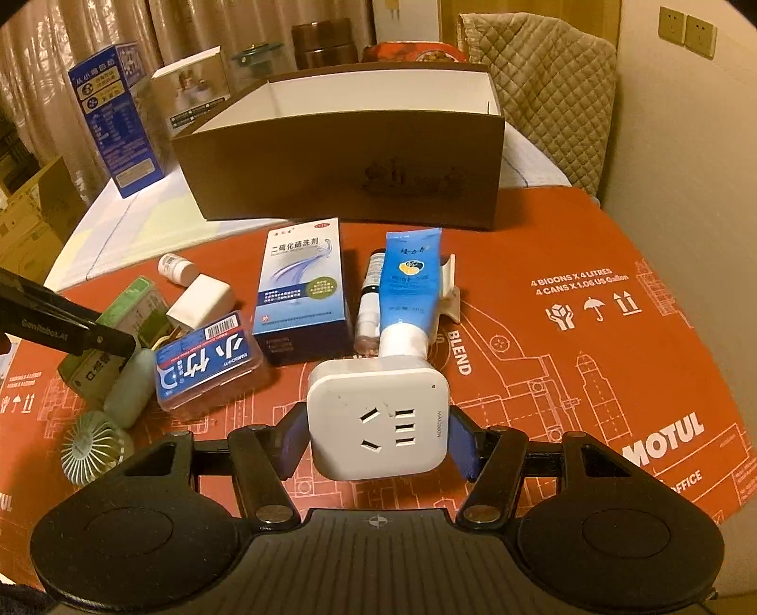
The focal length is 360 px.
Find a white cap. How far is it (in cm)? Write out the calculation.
Position in the image: (404, 341)
Edge pixels: (380, 338), (427, 342)
Span in the image = √((427 - 380)² + (342 - 338)²) = 47 px
Actual span ≈ 2.7 cm
Distance = focal length × actual span / span in the image = 360 × 2.7 / 47 = 20.7 cm
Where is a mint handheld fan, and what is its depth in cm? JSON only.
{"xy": [97, 446], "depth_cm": 18.4}
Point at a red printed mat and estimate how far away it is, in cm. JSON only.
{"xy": [591, 341], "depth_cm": 24.0}
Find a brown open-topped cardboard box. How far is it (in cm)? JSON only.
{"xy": [340, 175], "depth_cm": 31.1}
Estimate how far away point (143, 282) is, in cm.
25.3
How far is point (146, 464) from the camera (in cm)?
6.9
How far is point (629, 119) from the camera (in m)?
0.63
